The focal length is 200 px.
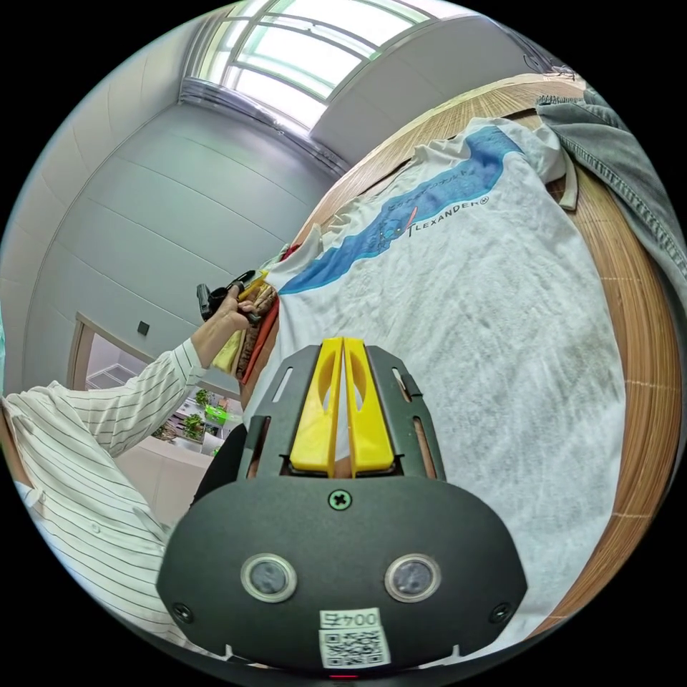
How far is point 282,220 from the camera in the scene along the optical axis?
72.81 inches

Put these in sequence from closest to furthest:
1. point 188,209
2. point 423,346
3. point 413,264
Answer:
point 423,346 < point 413,264 < point 188,209

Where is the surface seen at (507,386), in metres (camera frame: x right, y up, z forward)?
(0.106, -0.025, 0.104)

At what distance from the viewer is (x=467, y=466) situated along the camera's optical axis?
102 mm

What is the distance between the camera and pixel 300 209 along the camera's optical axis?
75.45 inches

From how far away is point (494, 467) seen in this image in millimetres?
89

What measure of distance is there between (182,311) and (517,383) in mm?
2256

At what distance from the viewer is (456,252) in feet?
0.581

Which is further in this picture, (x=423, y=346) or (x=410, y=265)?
(x=410, y=265)

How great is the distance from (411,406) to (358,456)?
30mm

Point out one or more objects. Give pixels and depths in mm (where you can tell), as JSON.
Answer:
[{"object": "white t-shirt", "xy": [465, 315], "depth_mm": 148}, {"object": "woven bamboo mat", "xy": [644, 343]}, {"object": "striped sleeve", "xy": [136, 405]}]

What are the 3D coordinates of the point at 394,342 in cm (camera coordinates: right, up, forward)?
(4.9, 0.6, 19.6)

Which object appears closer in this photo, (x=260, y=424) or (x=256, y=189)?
(x=260, y=424)

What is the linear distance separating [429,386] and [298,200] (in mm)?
2517

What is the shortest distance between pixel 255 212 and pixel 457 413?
2377mm

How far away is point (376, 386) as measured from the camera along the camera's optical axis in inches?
3.41

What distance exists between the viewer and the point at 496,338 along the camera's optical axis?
12.2cm

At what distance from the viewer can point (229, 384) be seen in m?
1.920
